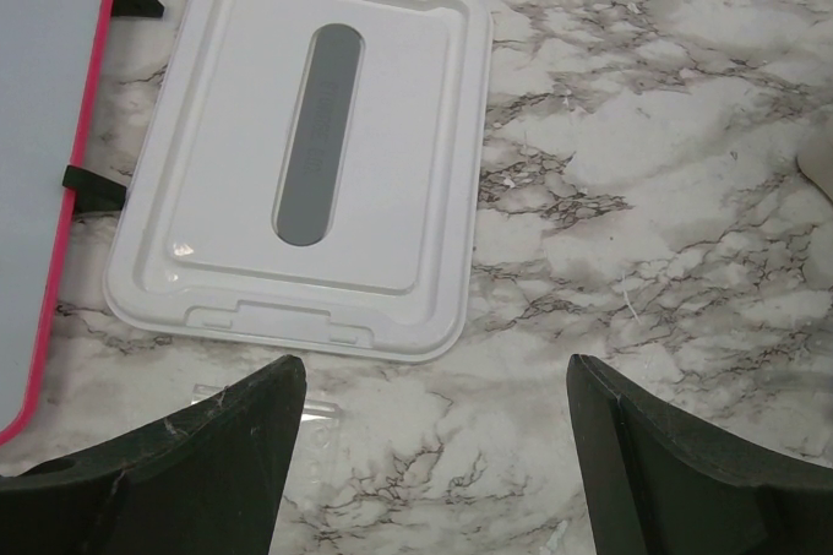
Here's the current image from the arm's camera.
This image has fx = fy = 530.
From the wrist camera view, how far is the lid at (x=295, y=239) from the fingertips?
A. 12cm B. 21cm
B
